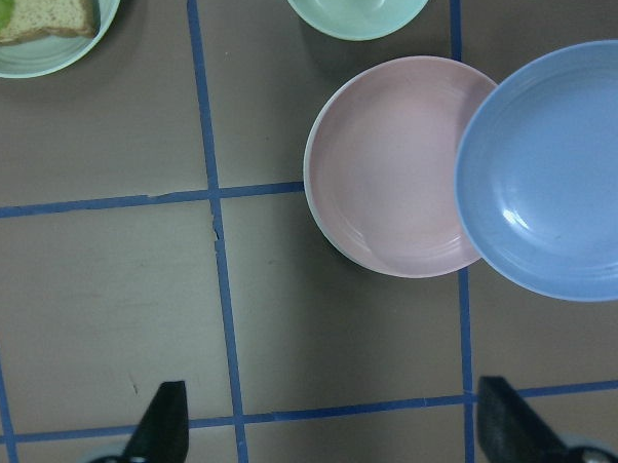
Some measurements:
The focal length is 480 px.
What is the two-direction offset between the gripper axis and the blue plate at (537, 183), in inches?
right: 7.7 and up: 2.3

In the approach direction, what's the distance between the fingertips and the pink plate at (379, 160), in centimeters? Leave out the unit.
31.4

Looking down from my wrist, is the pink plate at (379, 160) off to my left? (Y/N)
N

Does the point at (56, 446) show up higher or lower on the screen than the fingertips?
lower

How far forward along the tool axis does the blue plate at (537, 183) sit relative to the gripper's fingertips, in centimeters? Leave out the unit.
25.9

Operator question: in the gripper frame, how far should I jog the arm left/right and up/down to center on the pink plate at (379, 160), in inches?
right: 2.7 and up: 3.1

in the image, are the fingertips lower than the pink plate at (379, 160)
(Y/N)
Y

